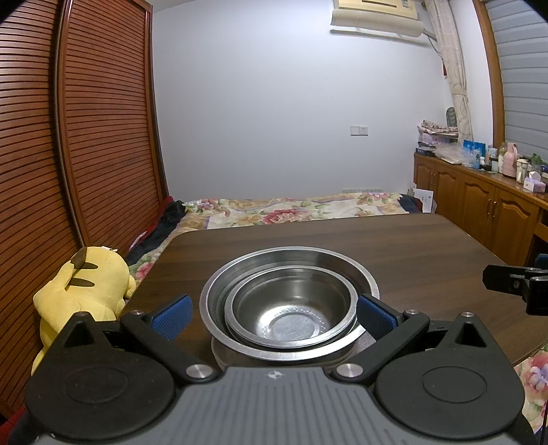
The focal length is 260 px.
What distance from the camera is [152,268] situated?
0.448m

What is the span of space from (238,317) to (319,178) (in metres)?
2.174

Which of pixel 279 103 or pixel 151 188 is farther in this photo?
pixel 279 103

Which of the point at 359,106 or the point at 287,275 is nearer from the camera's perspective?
the point at 287,275

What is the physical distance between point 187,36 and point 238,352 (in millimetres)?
2609

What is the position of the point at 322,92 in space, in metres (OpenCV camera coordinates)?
(0.402, -1.282, 1.970)

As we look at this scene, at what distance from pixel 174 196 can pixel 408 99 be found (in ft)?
8.157

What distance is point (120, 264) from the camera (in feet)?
2.234

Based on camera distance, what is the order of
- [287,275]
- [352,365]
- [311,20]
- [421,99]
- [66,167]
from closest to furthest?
1. [352,365]
2. [287,275]
3. [66,167]
4. [311,20]
5. [421,99]

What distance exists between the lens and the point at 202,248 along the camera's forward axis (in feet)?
1.694

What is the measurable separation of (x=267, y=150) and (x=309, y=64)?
0.904m

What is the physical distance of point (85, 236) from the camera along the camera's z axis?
0.717 meters

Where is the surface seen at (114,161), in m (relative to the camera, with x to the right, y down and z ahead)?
(-0.708, -0.330, 0.909)

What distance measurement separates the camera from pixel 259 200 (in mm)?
1675

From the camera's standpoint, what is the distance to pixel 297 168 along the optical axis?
2.257 meters

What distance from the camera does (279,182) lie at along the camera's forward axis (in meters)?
2.310

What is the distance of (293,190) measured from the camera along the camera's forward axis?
233.8 centimetres

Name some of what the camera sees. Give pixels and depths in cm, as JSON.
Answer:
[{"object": "dark wooden table", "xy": [394, 246], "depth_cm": 45.6}, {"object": "yellow plush toy", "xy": [82, 288], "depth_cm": 55.3}, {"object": "cluttered wooden cabinet", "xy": [480, 192], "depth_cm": 126.8}, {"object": "floral bedspread", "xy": [291, 209], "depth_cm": 149.9}, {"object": "wider steel plate", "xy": [291, 260], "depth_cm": 30.7}, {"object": "small steel bowl", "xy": [291, 306], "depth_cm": 29.0}]
